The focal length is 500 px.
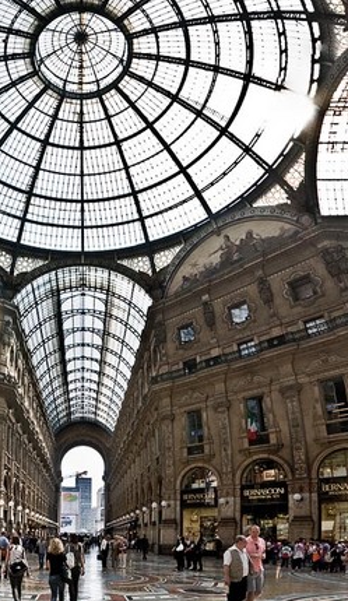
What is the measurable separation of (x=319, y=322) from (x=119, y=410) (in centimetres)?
4213

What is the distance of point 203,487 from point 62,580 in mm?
21513

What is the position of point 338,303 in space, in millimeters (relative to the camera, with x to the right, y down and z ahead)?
(8483, 823, 29709)

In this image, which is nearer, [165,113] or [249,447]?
[249,447]

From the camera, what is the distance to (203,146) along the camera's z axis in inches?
1412

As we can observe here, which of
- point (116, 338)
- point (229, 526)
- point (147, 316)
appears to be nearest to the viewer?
point (229, 526)

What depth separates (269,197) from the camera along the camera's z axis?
35570 millimetres

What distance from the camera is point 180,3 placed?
103ft

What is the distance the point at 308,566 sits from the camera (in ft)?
74.4

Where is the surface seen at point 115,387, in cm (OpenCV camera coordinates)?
(-761, 1167, 6422)

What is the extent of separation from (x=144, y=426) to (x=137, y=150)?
19.4 metres

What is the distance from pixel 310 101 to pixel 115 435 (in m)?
51.4

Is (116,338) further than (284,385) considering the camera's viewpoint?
Yes

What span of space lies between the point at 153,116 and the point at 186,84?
8.62 ft

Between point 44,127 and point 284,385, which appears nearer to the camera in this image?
point 284,385

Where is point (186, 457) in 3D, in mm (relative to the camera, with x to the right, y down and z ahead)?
(840, 9903, 30380)

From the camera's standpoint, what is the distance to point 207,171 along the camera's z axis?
3634cm

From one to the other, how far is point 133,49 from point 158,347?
1709cm

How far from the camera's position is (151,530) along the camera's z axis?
32.6 m

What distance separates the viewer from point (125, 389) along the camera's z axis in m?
60.6

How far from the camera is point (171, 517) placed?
96.8 ft

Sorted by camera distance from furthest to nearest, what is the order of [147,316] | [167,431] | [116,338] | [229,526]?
1. [116,338]
2. [147,316]
3. [167,431]
4. [229,526]

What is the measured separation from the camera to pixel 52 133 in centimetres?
3582
